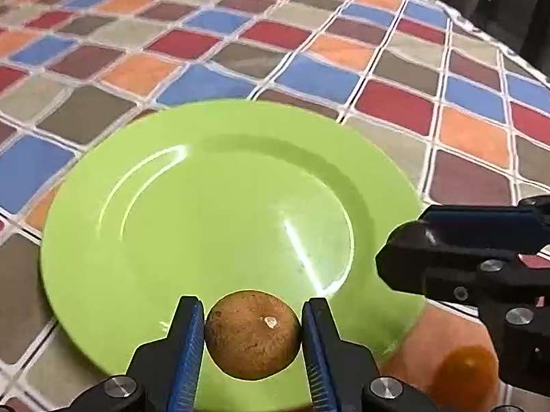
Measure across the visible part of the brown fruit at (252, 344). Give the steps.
Physical size ≈ 2.7 cm
Edge pixels: (252, 290), (252, 381)
Apparent size = 381 − 290 = 91 px
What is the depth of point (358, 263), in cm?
22.5
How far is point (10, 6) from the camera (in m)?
0.548
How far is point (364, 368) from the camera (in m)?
0.087
